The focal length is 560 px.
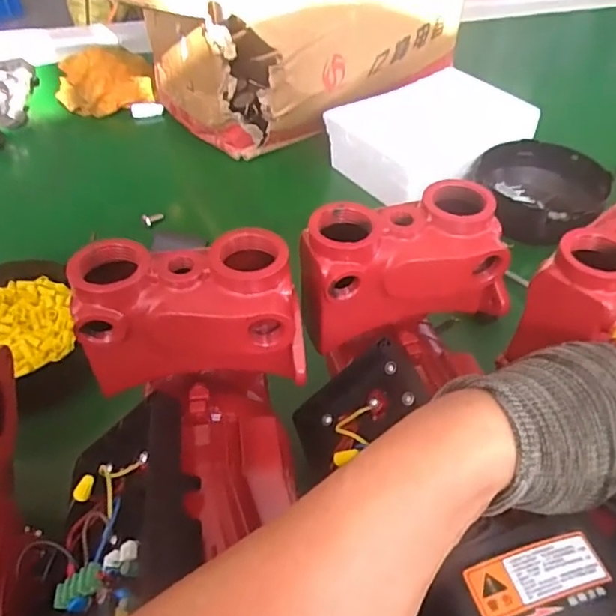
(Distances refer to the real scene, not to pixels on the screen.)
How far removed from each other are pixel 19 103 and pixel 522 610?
32.15 inches

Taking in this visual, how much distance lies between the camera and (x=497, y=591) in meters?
0.261

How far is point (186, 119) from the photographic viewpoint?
2.389ft

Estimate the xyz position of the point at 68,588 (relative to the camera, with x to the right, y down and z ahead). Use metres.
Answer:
(-0.120, 0.141, 0.280)

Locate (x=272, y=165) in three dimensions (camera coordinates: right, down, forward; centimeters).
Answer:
(-4.7, -18.8, 73.6)

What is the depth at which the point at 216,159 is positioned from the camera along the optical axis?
2.436 ft

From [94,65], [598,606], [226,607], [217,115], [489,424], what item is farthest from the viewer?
[94,65]

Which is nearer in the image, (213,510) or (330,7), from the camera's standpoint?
(213,510)

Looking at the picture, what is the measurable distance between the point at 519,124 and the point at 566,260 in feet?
1.456

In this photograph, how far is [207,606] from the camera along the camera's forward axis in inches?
7.52

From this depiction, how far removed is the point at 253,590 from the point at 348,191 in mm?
576

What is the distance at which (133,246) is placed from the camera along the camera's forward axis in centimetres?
29.4

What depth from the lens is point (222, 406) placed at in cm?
35.2

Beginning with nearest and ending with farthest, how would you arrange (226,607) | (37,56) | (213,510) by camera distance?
(226,607), (213,510), (37,56)

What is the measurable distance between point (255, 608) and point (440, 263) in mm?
207

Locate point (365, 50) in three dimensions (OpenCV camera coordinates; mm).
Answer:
(67, -301, 653)

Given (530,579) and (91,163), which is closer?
(530,579)

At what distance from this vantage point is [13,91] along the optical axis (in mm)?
758

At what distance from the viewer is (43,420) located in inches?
17.38

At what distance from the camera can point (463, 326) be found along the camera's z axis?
0.539 metres

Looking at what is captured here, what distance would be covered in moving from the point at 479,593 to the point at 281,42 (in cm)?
52.0

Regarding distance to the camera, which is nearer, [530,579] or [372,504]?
[372,504]
